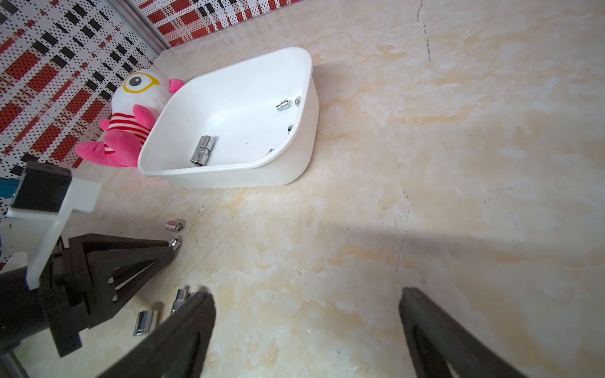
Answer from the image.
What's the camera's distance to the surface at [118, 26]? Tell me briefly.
The scene depth at the surface at [118, 26] is 63.5 cm.
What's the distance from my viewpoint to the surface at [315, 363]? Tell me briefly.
The scene depth at the surface at [315, 363] is 17.1 cm.
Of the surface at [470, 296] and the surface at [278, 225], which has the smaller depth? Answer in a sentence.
Between the surface at [470, 296] and the surface at [278, 225], the one more in the foreground is the surface at [470, 296].
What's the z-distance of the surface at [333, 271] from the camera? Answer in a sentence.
The surface at [333, 271] appears at a camera distance of 19.7 cm.
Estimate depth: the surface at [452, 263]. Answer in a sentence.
The distance between the lens and the surface at [452, 263] is 16.7 cm.
